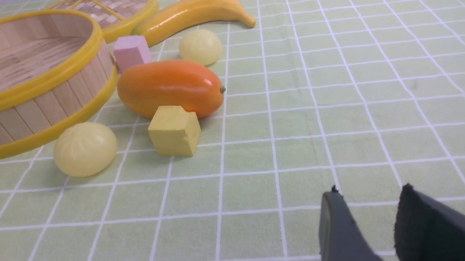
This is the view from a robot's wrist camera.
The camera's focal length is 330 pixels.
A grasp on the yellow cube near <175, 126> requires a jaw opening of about 51 mm.
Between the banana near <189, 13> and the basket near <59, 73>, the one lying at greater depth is the banana.
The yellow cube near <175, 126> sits 293 mm from the camera.
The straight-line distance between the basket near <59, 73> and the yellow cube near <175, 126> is 136 mm.
